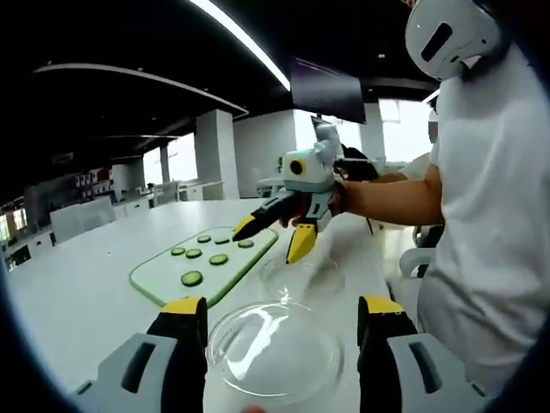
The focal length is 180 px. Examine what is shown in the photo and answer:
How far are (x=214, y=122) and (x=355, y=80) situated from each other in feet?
13.387

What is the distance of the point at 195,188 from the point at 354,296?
11.001ft

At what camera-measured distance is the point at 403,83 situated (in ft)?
9.122

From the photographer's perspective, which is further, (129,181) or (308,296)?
(129,181)

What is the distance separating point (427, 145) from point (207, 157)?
18.788 feet

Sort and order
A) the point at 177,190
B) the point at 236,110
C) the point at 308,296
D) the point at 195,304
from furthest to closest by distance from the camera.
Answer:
the point at 236,110, the point at 177,190, the point at 308,296, the point at 195,304

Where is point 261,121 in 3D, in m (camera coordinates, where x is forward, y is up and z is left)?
(4.871, 2.436, 0.388)

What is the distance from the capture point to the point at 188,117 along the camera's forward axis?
4.382 meters

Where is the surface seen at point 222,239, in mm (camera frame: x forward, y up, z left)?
(375, -69, 111)

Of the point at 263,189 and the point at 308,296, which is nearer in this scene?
the point at 308,296

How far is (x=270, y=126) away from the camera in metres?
4.807

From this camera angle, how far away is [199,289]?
0.691 feet

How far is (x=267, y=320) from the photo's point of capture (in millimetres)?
162

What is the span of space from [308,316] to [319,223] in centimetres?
11.5

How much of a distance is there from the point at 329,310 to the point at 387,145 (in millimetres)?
4835

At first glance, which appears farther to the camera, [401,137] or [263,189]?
[401,137]

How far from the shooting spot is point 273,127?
4.779 meters

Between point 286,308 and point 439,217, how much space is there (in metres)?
0.321

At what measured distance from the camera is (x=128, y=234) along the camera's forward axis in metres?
0.482

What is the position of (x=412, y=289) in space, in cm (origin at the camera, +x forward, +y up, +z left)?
(26.5, -16.8, -27.5)

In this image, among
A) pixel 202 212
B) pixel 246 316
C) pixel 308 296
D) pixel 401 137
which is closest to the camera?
pixel 246 316

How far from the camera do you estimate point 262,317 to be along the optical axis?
0.542 ft

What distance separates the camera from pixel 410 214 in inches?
10.79
